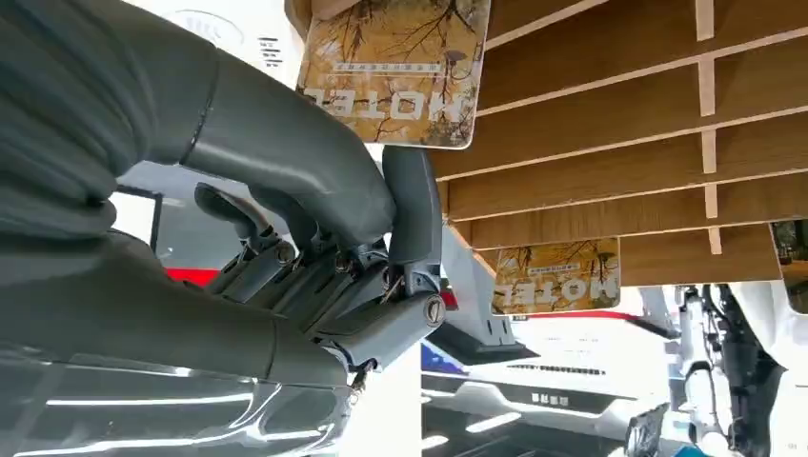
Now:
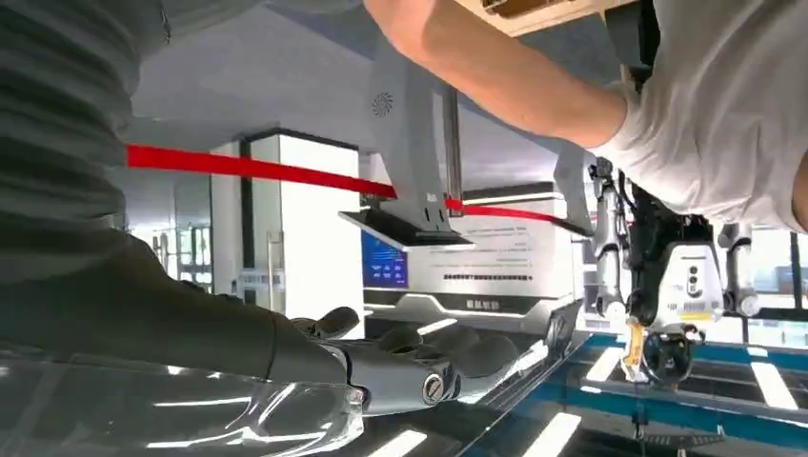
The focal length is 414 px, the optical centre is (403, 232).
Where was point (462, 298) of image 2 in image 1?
[527, 390]
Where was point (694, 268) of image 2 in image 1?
out of view
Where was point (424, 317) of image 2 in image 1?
[486, 409]
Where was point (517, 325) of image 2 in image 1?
[591, 426]
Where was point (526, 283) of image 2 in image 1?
[598, 378]
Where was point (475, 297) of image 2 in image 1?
[542, 390]
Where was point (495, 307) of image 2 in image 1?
[565, 404]
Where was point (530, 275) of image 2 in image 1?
[602, 370]
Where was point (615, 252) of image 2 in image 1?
[706, 372]
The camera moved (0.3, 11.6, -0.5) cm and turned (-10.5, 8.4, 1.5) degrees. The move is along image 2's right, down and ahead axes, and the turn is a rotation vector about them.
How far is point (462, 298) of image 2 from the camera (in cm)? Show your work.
Match in image 1: (527, 390)
Lens distortion: small
Corrected for the turn = (527, 390) rotated by (10.5, -8.4, -1.5) degrees = (461, 302)
Disparity in y = 302 - 298 = 4 px, too small to triangulate
Depth by eye ~ 820.2 cm
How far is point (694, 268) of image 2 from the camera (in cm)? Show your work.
Match in image 1: out of view, so can't triangulate
Depth by eye ~ 171.7 cm
